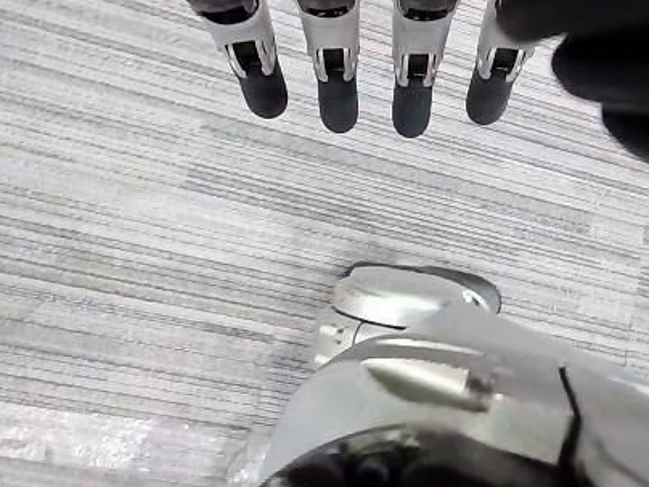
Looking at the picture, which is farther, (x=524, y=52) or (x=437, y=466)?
(x=524, y=52)

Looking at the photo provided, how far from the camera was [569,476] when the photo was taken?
9.9cm

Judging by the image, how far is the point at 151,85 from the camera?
593 millimetres

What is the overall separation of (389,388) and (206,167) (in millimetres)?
508

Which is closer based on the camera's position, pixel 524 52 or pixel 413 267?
pixel 524 52

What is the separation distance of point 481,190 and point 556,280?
15.9 centimetres

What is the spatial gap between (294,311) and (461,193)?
25.7 cm

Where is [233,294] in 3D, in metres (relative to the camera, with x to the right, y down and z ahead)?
(-0.103, 0.059, 0.588)

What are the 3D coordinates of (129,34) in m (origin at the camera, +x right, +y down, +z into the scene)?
(-0.219, -0.239, 0.595)

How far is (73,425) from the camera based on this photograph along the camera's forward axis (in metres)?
0.577

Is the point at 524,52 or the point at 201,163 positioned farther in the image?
the point at 201,163

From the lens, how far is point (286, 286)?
0.592 m

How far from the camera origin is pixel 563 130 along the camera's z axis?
62.6 centimetres

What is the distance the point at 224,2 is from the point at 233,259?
19.39 inches

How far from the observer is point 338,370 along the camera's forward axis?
14.3 centimetres

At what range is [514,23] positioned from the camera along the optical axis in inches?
2.78

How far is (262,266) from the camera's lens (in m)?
0.591

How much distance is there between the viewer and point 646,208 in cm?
63.6

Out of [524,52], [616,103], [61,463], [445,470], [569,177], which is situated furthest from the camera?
[569,177]

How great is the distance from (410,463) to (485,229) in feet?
1.811

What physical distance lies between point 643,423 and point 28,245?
616 mm

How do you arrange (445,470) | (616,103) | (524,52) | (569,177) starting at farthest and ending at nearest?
(569,177)
(524,52)
(445,470)
(616,103)

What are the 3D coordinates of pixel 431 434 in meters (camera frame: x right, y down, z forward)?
(0.024, 0.042, 0.106)
